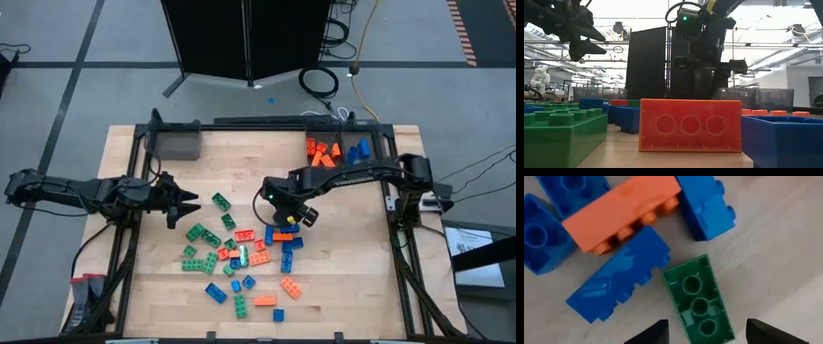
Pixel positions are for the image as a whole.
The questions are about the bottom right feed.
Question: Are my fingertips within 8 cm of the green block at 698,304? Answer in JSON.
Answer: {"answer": true}

